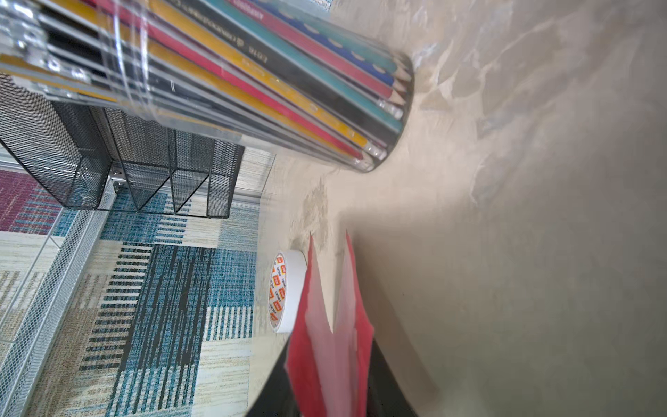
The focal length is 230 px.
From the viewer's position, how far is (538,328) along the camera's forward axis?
0.076 metres

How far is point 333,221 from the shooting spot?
0.733ft

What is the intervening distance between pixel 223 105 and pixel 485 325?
150 millimetres

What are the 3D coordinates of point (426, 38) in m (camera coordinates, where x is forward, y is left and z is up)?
(0.141, -0.058, 0.094)

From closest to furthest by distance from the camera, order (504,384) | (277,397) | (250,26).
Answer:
(277,397) < (504,384) < (250,26)

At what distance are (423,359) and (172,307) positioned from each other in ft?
2.014

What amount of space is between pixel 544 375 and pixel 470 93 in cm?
10.5

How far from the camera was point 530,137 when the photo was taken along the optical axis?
8.5 cm

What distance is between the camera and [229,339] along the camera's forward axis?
562 mm

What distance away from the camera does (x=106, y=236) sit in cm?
55.4

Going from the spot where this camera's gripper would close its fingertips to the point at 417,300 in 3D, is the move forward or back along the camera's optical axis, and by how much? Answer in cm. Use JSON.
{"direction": "forward", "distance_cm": 2.7}

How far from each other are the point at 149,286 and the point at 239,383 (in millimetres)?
295

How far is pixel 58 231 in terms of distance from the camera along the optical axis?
20.42 inches

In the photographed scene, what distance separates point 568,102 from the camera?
0.252ft

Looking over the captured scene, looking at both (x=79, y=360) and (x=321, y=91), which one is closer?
(x=321, y=91)

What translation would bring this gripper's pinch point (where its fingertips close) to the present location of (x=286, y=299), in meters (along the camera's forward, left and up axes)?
(0.152, 0.045, -0.041)

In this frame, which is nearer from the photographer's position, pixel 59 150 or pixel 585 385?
pixel 585 385

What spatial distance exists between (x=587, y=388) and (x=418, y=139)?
4.38 inches

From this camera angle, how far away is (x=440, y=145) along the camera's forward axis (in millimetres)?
121

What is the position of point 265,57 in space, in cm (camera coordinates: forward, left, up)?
(11.4, 3.1, 6.7)

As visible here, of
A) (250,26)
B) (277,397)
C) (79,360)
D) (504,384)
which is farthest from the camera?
(79,360)

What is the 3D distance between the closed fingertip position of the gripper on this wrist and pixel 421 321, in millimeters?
52

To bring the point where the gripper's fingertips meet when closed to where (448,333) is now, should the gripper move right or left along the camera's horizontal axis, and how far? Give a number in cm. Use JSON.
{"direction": "right", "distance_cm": 5.3}

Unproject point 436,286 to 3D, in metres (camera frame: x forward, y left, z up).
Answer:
(0.112, -0.051, -0.036)

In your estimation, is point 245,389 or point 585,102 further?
point 245,389

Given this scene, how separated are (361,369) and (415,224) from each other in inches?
3.05

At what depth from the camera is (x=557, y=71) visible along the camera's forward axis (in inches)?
3.18
